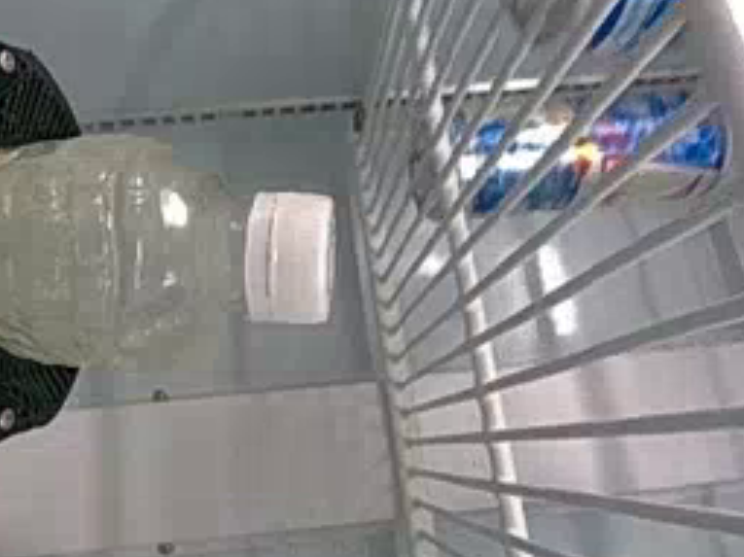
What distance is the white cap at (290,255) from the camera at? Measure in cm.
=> roughly 13.8 centimeters
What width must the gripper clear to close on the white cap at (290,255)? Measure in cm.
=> roughly 1.9 centimeters
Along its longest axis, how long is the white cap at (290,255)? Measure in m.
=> roughly 0.029 meters
